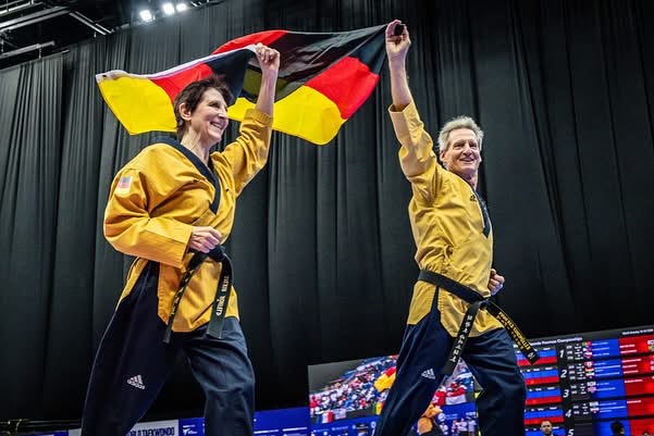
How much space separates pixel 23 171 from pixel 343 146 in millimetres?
4091

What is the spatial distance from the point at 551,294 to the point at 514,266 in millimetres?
395

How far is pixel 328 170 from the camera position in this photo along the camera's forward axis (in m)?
7.68

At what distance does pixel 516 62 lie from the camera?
721cm

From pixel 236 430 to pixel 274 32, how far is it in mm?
2507

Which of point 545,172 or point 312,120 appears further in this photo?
point 545,172

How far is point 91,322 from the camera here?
817cm

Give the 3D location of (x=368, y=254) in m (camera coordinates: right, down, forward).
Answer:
(0.40, 0.36, 7.23)

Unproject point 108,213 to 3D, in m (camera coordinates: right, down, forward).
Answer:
(-0.63, -0.01, 2.17)

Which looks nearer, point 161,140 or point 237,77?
point 161,140

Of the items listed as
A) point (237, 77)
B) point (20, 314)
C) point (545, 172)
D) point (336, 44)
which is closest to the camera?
point (237, 77)

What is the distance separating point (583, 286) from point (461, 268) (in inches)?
168

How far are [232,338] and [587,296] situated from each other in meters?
5.06

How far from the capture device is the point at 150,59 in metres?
8.99

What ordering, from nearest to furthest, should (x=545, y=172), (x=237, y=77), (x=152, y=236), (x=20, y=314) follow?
1. (x=152, y=236)
2. (x=237, y=77)
3. (x=545, y=172)
4. (x=20, y=314)

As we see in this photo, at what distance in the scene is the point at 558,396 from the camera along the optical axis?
5.95 meters

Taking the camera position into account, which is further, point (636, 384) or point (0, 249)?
point (0, 249)

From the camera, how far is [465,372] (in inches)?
244

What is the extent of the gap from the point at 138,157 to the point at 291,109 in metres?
1.69

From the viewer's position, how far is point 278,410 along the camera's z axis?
7.05 metres

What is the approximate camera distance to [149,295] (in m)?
2.13

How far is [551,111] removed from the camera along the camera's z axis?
7.01 m

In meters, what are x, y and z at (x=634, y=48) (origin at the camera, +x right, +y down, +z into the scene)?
(2.79, -1.54, 6.82)
